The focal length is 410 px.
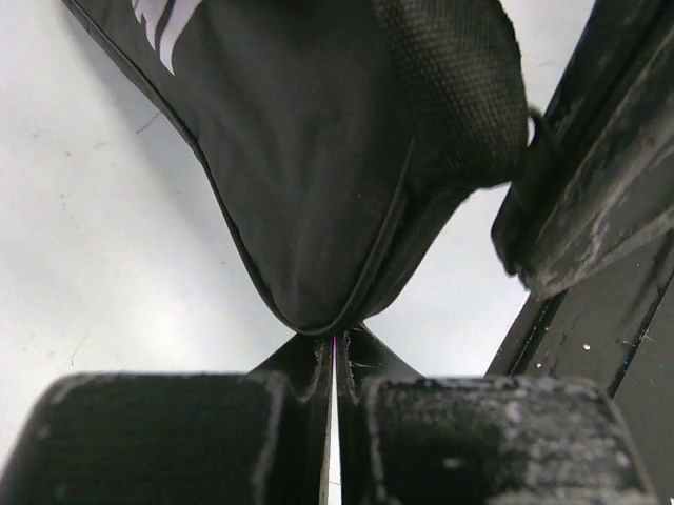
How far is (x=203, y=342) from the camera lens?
1.156 ft

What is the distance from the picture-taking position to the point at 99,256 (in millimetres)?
388

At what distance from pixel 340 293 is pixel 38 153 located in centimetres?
46.3

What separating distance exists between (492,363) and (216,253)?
0.251 m

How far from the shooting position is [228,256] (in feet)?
1.209

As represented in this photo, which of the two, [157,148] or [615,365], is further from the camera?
[157,148]

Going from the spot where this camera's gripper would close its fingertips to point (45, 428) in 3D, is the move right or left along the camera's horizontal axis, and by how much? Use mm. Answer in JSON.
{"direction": "left", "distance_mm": 21}

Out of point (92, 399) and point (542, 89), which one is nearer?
point (92, 399)

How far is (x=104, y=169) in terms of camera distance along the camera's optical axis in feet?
1.349

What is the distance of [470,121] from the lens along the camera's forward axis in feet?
0.205

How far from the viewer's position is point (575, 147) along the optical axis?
0.215 ft

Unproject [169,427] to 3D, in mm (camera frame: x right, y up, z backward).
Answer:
(-13, -13, -32)

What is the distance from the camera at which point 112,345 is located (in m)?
0.364

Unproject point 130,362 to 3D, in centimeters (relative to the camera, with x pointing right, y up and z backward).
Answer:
(-18.4, -9.3, -35.7)

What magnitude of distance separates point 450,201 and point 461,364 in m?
0.271

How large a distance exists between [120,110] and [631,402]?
20.69 inches

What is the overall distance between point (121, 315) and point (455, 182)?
376 millimetres

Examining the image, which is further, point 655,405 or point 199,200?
point 199,200

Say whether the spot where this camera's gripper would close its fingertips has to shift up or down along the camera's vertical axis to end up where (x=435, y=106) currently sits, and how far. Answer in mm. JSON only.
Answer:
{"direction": "up", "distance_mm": 41}

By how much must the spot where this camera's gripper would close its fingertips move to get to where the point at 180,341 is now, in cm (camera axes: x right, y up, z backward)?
(-13.7, -5.7, -20.6)

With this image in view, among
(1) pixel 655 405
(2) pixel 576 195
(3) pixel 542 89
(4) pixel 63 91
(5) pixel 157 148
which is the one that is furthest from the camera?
(4) pixel 63 91

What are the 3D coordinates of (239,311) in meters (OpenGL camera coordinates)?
(-0.087, -0.048, -0.354)

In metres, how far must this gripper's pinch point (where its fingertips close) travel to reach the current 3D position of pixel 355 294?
0.044

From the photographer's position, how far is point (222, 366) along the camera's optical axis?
1.131 feet

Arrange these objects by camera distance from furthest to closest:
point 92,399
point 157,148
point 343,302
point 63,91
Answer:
point 63,91
point 157,148
point 343,302
point 92,399

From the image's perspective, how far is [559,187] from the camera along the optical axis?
69 millimetres

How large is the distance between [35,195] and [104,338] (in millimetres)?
176
